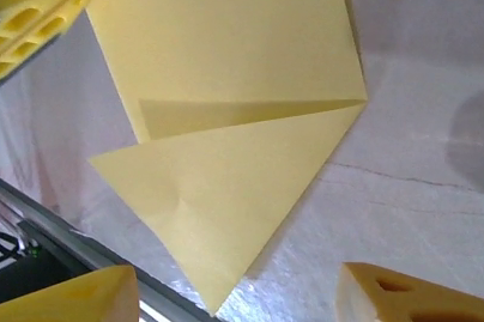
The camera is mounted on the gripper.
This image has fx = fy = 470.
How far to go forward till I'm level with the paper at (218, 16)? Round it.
6 cm

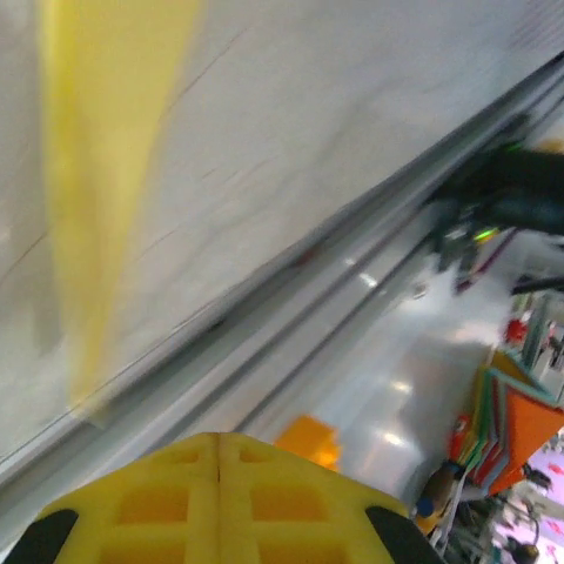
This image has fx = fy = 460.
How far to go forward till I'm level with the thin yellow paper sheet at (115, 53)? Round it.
5 cm

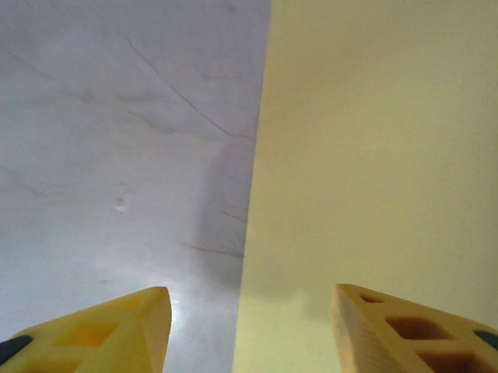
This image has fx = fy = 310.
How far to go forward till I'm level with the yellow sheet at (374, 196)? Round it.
4 cm

